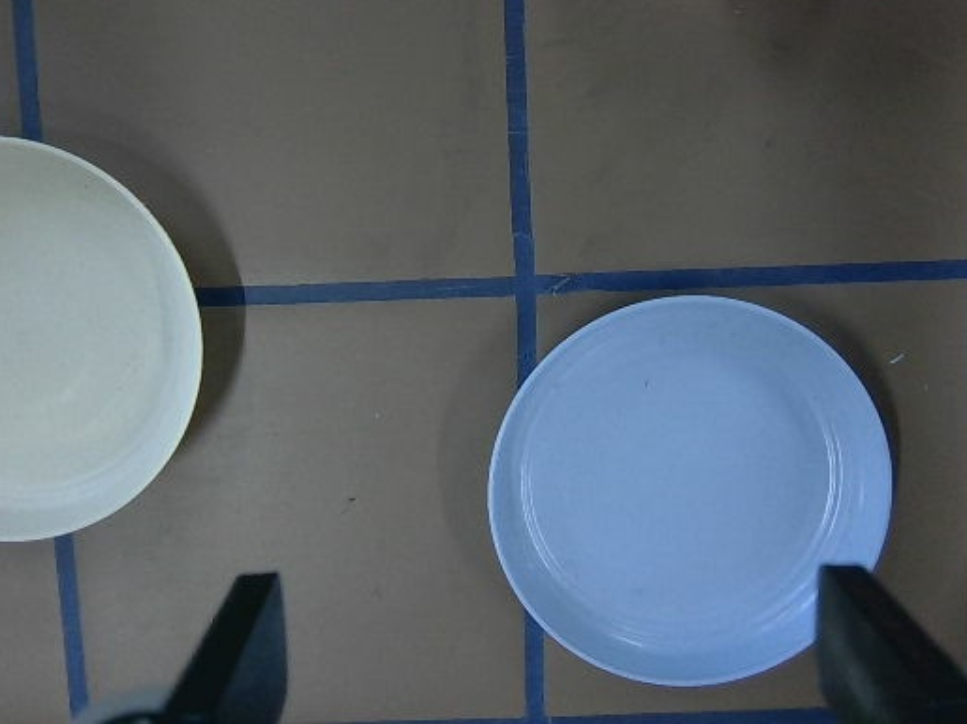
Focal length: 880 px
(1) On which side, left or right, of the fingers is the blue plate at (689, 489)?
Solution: Right for the blue plate at (689, 489).
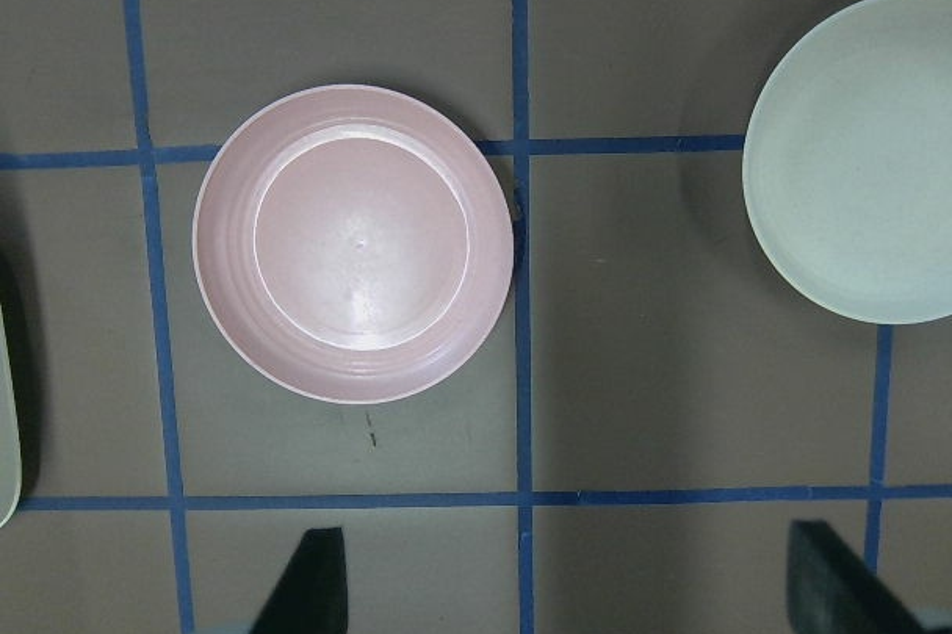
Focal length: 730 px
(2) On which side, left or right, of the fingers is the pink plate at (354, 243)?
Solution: Left for the pink plate at (354, 243).
